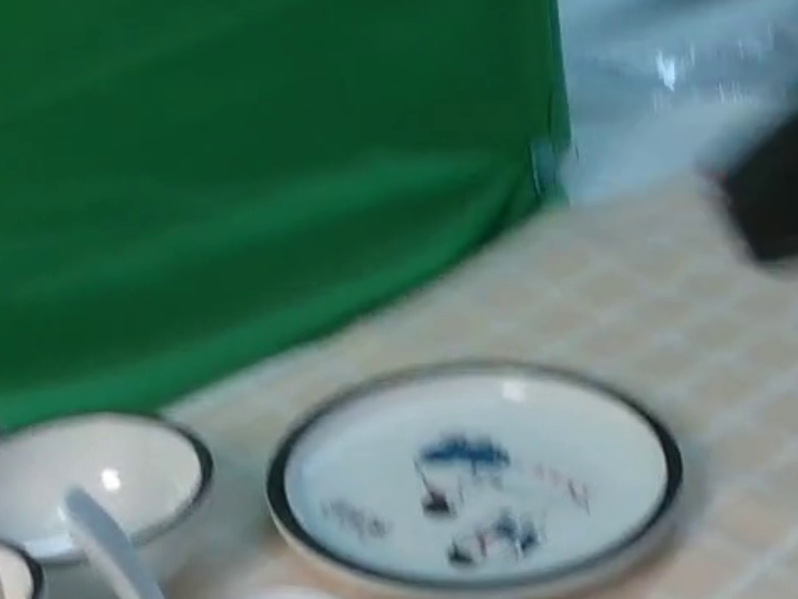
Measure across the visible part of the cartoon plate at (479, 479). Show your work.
Physical size ≈ 18.5 cm
Edges: (268, 484), (681, 484)
Size in the image = 681 - 268 = 413 px
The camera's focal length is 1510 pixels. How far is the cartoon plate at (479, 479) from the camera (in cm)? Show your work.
Distance from the camera = focal length * physical size / size in the image = 1510 * 18.5 / 413 = 67.6 cm
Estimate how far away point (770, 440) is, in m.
0.746
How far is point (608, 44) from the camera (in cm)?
137.1
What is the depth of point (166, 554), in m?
0.601
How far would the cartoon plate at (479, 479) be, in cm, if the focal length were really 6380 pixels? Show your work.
Distance from the camera = focal length * physical size / size in the image = 6380 * 18.5 / 413 = 285.8 cm
